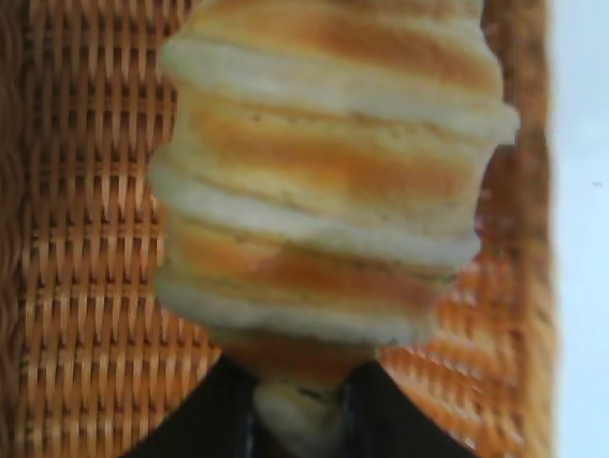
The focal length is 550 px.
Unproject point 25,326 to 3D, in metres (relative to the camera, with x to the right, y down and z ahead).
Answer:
(-0.084, 0.029, 0.166)

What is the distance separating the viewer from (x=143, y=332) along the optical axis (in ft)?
0.583

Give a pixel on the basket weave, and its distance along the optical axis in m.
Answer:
(76, 297), 0.170 m

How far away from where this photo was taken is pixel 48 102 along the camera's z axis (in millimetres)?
161

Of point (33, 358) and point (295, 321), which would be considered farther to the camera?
point (33, 358)

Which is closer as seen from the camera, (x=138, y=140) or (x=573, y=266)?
(x=138, y=140)

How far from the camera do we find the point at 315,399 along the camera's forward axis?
91 mm

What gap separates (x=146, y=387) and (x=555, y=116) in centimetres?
19.4

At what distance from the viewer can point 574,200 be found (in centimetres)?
24.5

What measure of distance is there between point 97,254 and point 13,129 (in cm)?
4.3

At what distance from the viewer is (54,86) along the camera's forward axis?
0.161 metres

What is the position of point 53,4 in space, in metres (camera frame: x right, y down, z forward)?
(-0.073, -0.065, 0.159)

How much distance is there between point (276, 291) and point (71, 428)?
0.396 ft

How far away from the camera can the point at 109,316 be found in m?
0.174

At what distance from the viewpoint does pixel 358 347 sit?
9.1 cm

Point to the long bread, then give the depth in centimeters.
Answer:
(323, 157), 8.8 centimeters

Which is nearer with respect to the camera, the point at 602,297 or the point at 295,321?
the point at 295,321

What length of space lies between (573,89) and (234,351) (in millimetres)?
208

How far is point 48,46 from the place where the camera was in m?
0.160
